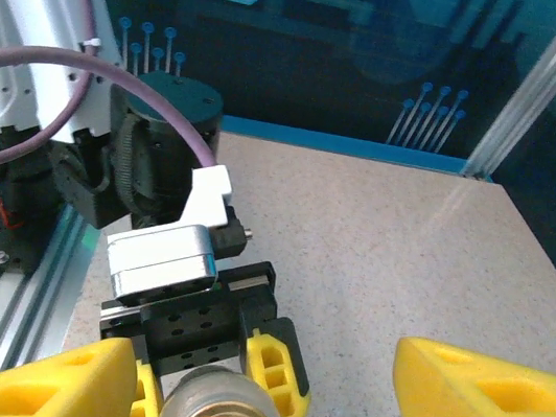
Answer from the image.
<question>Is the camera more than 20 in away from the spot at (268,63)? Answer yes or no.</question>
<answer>Yes.</answer>
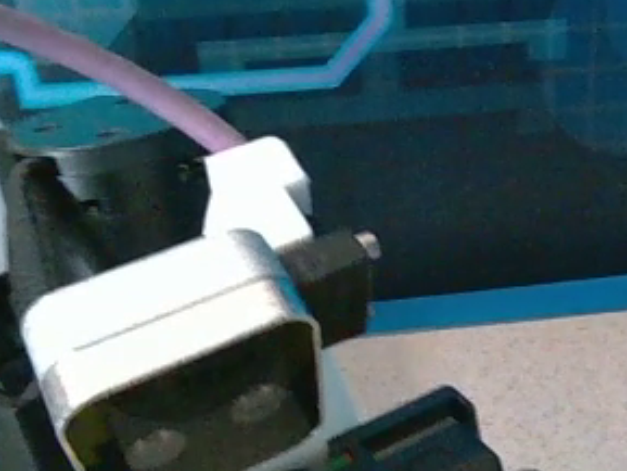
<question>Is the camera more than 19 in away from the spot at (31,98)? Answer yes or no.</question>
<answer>Yes.</answer>
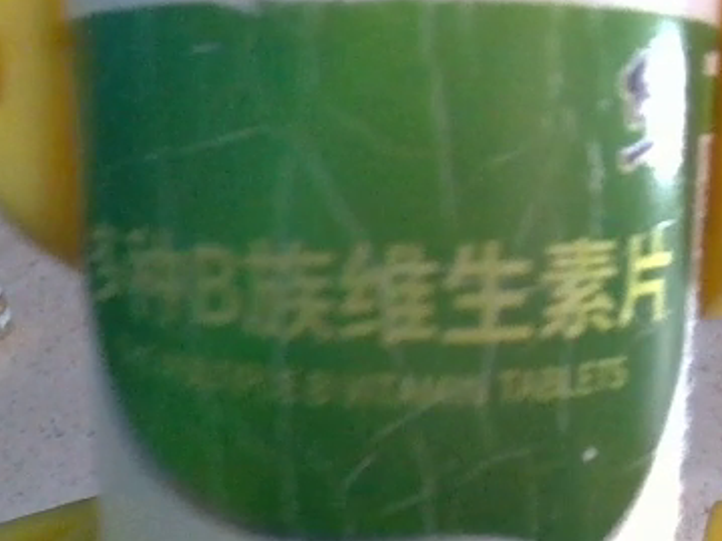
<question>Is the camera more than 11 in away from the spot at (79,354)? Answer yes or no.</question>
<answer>Yes.</answer>
